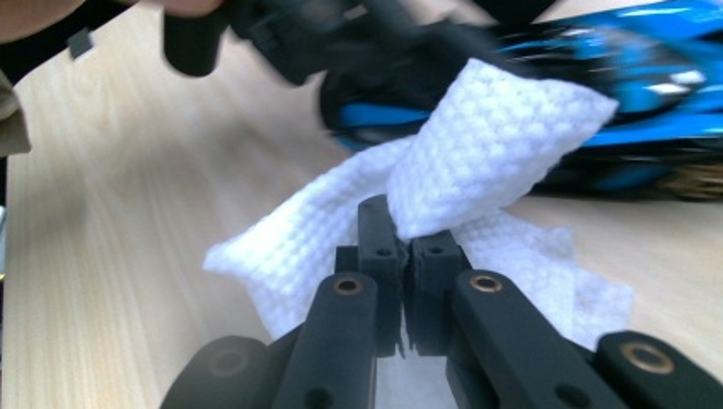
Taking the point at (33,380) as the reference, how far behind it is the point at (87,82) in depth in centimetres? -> 13.4 cm, approximately.
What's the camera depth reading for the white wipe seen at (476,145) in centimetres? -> It's 6.8 cm away.
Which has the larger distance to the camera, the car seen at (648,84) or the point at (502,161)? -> The car seen at (648,84) lies farther out.
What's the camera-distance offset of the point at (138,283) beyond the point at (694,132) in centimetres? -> Around 6.0 cm deeper.
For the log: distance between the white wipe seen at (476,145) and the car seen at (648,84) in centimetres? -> Close to 7.9 cm.
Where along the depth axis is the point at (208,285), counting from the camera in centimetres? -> Roughly 14.6 cm from the viewpoint.
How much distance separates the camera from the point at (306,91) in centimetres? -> Maybe 19.3 cm.
